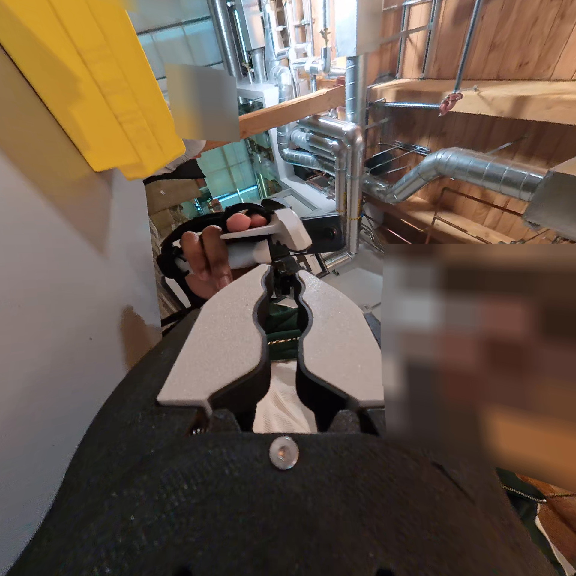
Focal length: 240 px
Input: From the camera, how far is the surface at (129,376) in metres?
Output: Approximately 0.07 meters.
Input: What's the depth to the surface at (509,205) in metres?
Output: Approximately 2.31 meters.
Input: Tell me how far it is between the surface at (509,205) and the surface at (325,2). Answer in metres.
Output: Approximately 2.52 meters.
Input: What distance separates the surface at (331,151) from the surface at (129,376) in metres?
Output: Approximately 3.15 meters.
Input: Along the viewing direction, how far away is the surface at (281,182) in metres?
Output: Approximately 4.47 meters.
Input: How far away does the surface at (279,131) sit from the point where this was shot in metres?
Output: Approximately 3.80 meters.
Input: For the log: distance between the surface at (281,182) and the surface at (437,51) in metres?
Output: Approximately 2.68 meters.
